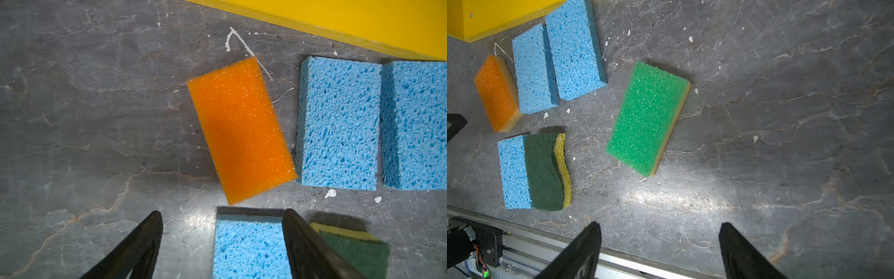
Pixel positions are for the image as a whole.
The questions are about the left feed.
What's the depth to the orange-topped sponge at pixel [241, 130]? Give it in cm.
14.3 centimeters.
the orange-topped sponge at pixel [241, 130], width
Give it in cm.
6.6 centimeters.
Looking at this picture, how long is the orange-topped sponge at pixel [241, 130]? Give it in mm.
111 millimeters.
